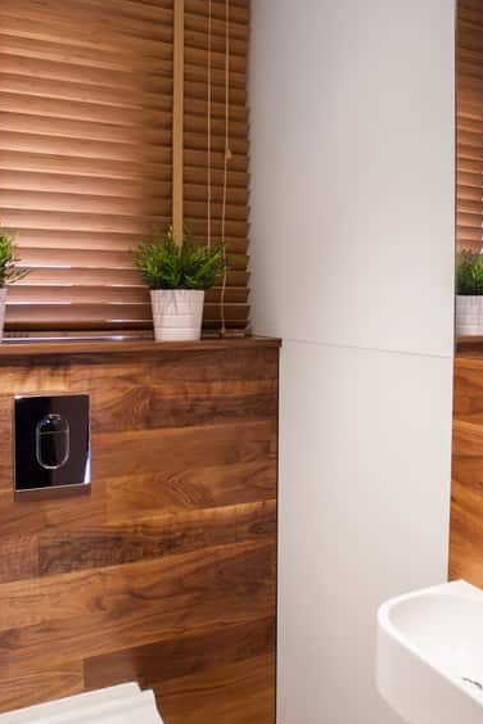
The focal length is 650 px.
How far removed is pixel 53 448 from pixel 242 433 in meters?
0.49

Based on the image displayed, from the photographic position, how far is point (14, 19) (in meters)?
1.68

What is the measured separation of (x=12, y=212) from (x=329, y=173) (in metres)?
0.84

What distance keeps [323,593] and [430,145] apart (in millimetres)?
1077

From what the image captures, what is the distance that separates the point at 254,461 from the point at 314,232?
0.65 metres

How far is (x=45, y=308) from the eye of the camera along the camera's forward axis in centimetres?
178

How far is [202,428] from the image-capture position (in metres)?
1.73

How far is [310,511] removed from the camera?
1.68 metres

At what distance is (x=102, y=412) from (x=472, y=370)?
35.1 inches

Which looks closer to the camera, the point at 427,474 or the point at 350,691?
the point at 427,474

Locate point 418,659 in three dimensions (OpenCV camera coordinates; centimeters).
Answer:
(25, 41, 92)

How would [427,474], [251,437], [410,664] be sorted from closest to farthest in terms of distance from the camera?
1. [410,664]
2. [427,474]
3. [251,437]

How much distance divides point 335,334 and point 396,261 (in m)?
0.28

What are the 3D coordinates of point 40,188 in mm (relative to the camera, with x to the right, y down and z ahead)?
(-534, -468, 1745)

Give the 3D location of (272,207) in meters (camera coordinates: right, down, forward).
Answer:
(0.09, -0.45, 1.85)

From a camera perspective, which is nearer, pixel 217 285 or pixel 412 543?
pixel 412 543

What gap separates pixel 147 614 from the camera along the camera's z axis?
1.71 meters

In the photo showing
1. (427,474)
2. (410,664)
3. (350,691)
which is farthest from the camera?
(350,691)

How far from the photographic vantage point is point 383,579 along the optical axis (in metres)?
1.41

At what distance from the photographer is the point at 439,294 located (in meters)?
1.20

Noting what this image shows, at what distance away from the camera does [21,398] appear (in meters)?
1.53

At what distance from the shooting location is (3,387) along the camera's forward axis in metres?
1.52

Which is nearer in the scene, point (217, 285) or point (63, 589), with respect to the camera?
point (63, 589)
